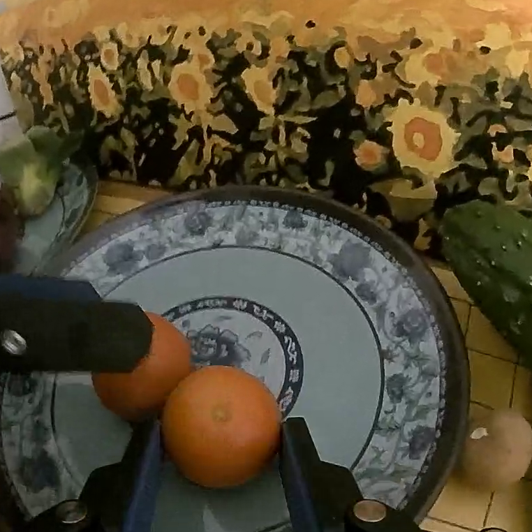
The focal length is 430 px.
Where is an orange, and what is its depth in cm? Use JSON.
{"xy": [220, 423], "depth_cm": 10.8}
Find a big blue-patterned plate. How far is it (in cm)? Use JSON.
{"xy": [290, 287], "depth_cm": 17.0}
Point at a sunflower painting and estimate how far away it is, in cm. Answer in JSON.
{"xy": [406, 35], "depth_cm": 11.9}
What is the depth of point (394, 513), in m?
0.074
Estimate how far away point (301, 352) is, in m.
0.152
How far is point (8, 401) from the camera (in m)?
0.149
